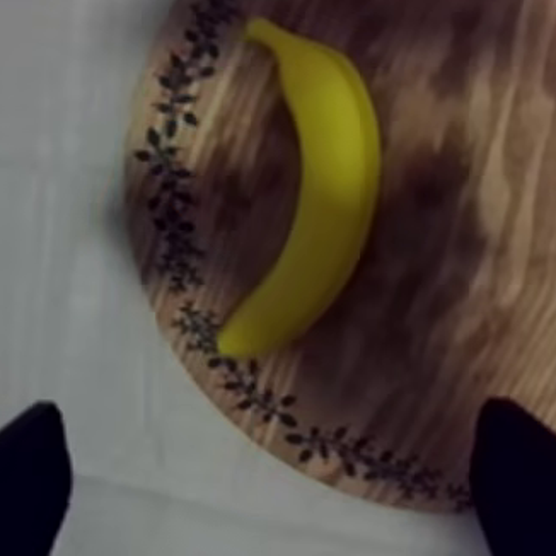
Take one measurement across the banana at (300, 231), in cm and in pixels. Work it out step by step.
Real span: about 12.6 cm
Endpoints: (290, 340), (318, 43)
Span in the image = sqrt((318 - 290)^2 + (340 - 43)^2) = 298 px
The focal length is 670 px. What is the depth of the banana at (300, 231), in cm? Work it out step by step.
Distance = focal length * real span / span in the image = 670 * 12.6 / 298 = 28.3 cm
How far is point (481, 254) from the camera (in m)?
0.28
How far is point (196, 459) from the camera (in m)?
0.33
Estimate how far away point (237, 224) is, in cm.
30.0
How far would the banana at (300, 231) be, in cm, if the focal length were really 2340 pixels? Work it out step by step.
Distance = focal length * real span / span in the image = 2340 * 12.6 / 298 = 98.9 cm
